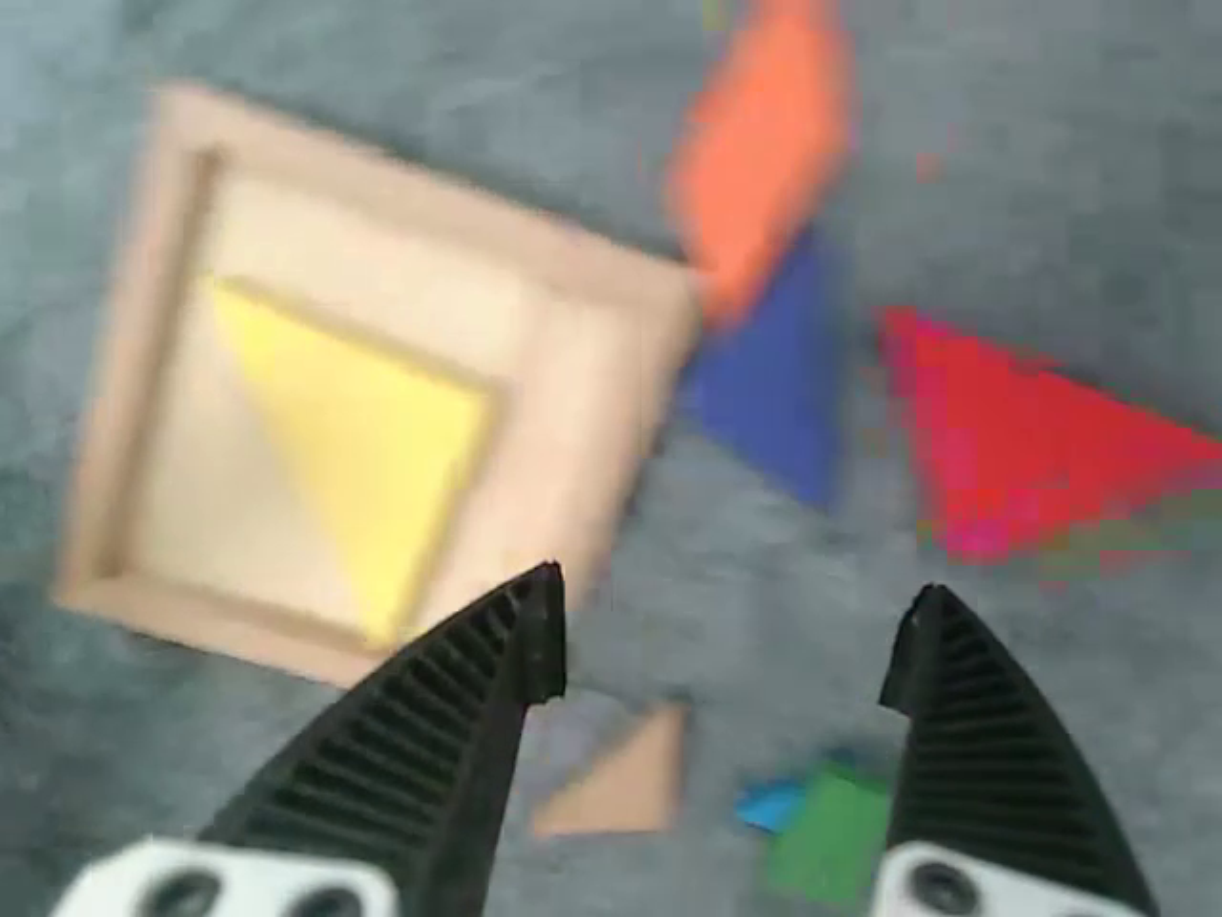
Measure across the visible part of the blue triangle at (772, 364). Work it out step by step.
True span: about 3.6 cm
Edges: (693, 361), (842, 367)
Span in the image = sqrt((842 - 693)^2 + (367 - 361)^2) = 149 px
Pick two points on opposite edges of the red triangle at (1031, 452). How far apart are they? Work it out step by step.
True span: about 4.9 cm
Edges: (990, 561), (1062, 374)
Span in the image = sqrt((1062 - 990)^2 + (561 - 374)^2) = 200 px
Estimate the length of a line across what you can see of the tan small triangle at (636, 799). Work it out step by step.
True span: about 2.7 cm
Edges: (596, 754), (663, 830)
Span in the image = sqrt((663 - 596)^2 + (830 - 754)^2) = 101 px
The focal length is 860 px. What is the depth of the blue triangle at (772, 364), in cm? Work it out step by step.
Distance = focal length * true span / span in the image = 860 * 3.6 / 149 = 20.8 cm
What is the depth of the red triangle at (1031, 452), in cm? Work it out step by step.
Distance = focal length * true span / span in the image = 860 * 4.9 / 200 = 21.1 cm
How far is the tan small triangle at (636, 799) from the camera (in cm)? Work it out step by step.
Distance = focal length * true span / span in the image = 860 * 2.7 / 101 = 23.0 cm
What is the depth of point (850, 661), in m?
0.225
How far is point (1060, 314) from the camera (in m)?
0.200
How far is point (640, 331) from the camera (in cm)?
19.7
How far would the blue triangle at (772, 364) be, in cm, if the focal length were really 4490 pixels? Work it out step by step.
Distance = focal length * true span / span in the image = 4490 * 3.6 / 149 = 108.5 cm
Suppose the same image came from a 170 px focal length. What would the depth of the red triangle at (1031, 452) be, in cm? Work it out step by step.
Distance = focal length * true span / span in the image = 170 * 4.9 / 200 = 4.2 cm
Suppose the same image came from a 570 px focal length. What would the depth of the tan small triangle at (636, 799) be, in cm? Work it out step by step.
Distance = focal length * true span / span in the image = 570 * 2.7 / 101 = 15.2 cm
